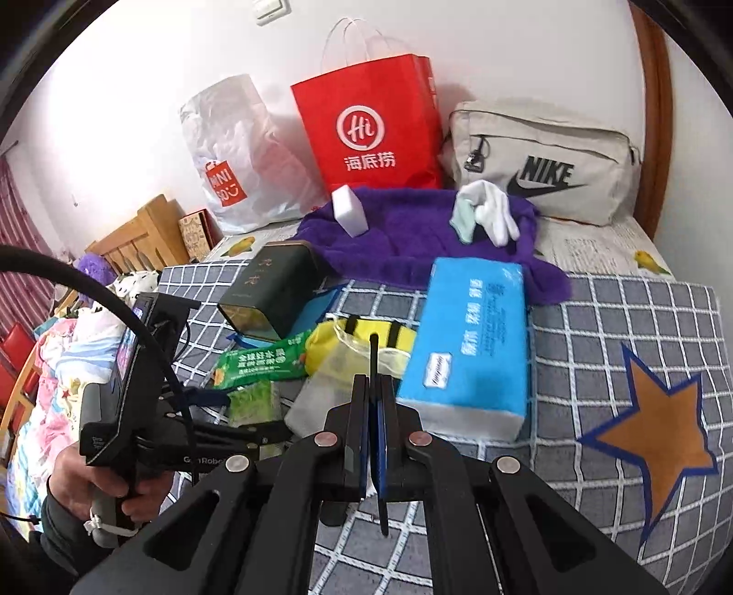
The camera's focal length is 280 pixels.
Measured point to point, the blue tissue pack at (x=472, y=348) and the purple towel at (x=412, y=234) are 26 cm apart.
Measured point to point, pixel (x=243, y=281) and pixel (x=345, y=371) are 17 cm apart.
Measured point to point, pixel (x=466, y=298) and pixel (x=546, y=454) are 14 cm apart.
Measured point to point, pixel (x=597, y=283) and pixel (x=221, y=374) are 45 cm apart.
Looking through the camera, the blue tissue pack at (x=472, y=348) is about 19 cm away.
